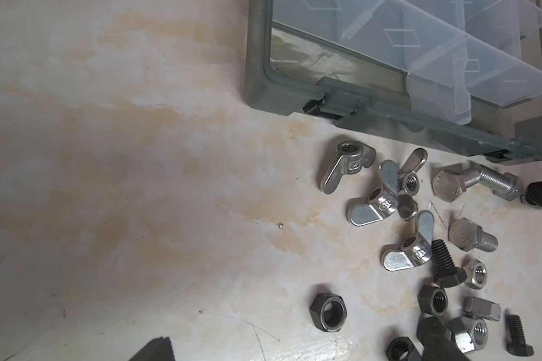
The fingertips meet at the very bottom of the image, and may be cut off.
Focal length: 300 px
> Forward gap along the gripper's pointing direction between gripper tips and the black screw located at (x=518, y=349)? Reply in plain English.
The fingertips would draw even with the black screw located at (x=518, y=349) after a forward move of 11.8 centimetres.
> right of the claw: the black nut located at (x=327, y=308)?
Yes.
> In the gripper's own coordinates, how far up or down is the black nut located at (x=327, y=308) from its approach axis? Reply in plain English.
For the arm to point straight at the black nut located at (x=327, y=308), its up/down shift in the gripper frame is 6.5 centimetres down.
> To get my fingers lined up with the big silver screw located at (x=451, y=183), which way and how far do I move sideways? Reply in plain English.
The lateral shift required before the jaws line up with the big silver screw located at (x=451, y=183) is 13.1 centimetres right.
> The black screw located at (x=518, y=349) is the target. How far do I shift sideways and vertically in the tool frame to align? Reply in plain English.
The alignment correction needed for the black screw located at (x=518, y=349) in the gripper's frame is 20.8 centimetres right and 15.7 centimetres down.
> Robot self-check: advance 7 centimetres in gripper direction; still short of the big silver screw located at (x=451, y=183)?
Yes.
